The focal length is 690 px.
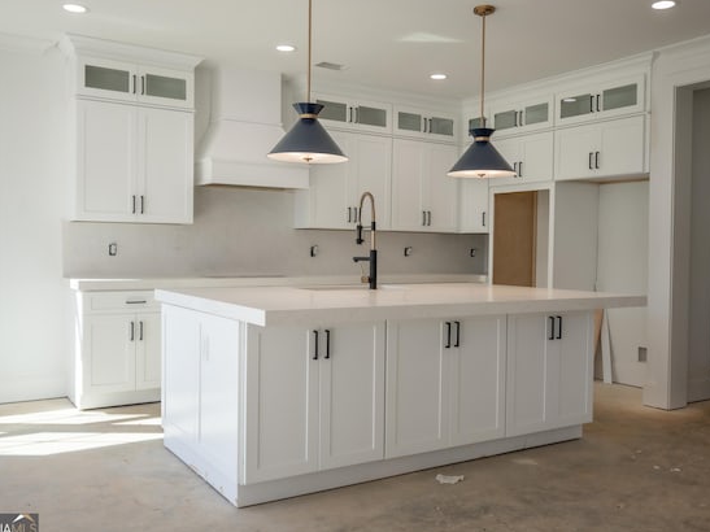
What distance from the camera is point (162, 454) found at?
3786 mm

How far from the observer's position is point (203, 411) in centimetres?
336

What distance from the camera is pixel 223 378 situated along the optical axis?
312 centimetres

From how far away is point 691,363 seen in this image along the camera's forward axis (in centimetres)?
523

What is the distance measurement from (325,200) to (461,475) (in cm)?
316

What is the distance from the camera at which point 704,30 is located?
4509 millimetres

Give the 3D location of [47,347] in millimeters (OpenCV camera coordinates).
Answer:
(-2322, 613, 5284)

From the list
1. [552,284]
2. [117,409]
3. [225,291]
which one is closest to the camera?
[225,291]

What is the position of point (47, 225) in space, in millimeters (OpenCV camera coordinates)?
(-2303, -306, 5238)

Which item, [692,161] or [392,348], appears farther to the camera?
[692,161]

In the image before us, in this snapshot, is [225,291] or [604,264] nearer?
[225,291]

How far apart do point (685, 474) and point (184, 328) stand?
8.77ft

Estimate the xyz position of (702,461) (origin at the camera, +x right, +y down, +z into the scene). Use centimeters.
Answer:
(189, 106, 372)

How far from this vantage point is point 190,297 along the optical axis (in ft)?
11.2

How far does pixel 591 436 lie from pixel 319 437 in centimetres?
193

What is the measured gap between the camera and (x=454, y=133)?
22.4ft

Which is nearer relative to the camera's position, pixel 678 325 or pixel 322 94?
pixel 678 325

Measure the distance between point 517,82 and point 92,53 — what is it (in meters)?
3.45

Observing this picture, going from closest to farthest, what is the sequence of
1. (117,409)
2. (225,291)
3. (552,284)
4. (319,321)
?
(319,321) < (225,291) < (117,409) < (552,284)

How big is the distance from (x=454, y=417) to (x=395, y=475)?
0.43 meters

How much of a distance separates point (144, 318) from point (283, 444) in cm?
231

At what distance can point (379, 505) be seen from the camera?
3.07m

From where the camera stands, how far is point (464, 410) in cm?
360
